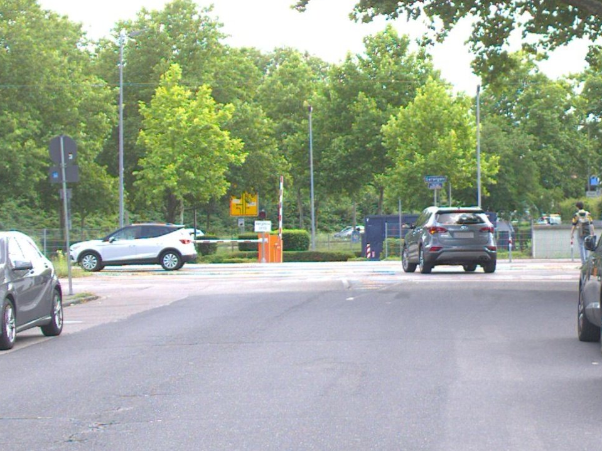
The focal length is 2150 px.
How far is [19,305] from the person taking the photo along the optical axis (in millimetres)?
25603

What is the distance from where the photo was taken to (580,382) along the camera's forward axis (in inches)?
752

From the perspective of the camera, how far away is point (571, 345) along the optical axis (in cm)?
2409

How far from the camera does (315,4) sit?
158 ft

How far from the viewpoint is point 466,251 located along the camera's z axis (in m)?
53.3

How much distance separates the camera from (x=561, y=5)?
48653 mm

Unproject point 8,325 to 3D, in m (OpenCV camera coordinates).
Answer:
(-3.45, 1.18, 25.44)

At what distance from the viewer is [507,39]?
4931 cm

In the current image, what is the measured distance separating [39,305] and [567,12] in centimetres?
2269

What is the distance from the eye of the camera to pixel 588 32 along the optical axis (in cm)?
4786

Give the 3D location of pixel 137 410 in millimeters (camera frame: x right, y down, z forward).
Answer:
(-1267, 1420, 16650)

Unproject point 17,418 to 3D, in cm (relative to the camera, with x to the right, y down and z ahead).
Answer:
(-216, 146, 1641)

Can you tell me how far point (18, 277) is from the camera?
26.0m
